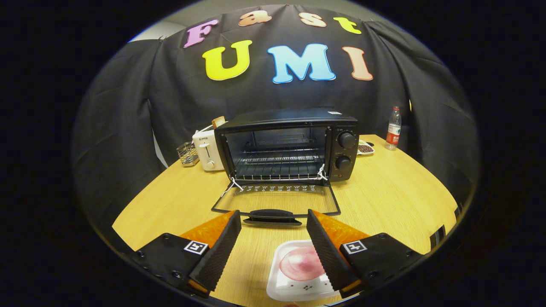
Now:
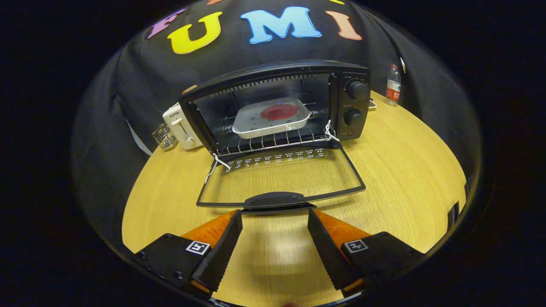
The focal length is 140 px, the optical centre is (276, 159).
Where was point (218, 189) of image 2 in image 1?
[229, 205]
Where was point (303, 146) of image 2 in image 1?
[300, 182]
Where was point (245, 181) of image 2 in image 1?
[252, 202]
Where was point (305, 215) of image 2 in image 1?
[293, 230]
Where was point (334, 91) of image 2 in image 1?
[329, 141]
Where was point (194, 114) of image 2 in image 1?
[223, 145]
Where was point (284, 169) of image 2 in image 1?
[284, 198]
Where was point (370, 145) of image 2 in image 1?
[358, 185]
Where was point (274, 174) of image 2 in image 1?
[275, 200]
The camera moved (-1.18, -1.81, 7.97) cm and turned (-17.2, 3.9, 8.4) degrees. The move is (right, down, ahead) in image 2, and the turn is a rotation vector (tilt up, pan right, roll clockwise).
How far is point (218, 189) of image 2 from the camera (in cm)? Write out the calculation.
Match in image 1: (229, 205)
Lens distortion: too large to triangulate
Depth by eye ≈ 25.2 cm
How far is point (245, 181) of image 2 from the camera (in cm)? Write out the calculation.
Match in image 1: (252, 202)
Lens distortion: too large to triangulate
Depth by eye ≈ 25.5 cm
